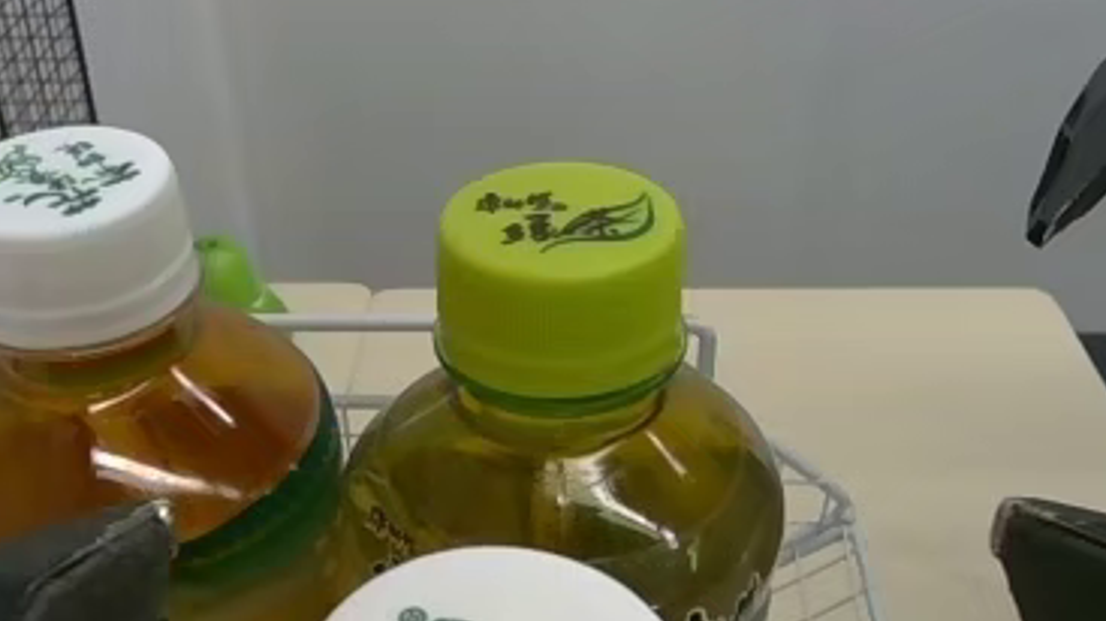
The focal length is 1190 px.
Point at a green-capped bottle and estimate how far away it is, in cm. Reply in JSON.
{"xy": [565, 435], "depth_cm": 14.6}
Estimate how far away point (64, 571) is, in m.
0.080
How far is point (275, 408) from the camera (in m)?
0.164
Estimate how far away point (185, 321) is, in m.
0.156
